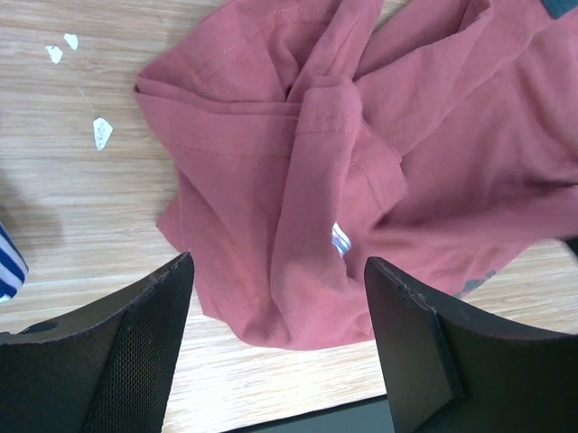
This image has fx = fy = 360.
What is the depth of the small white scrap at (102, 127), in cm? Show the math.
True span ≈ 1.5 cm
Edge pixels: (101, 117), (105, 146)
Span in pixels = sqrt((105 - 101)^2 + (146 - 117)^2) = 29 px
Depth = focal length * true span / span in pixels = 360 * 1.5 / 29 = 18.6 cm
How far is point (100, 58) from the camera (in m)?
0.178
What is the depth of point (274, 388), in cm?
27.2
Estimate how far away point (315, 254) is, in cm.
18.0
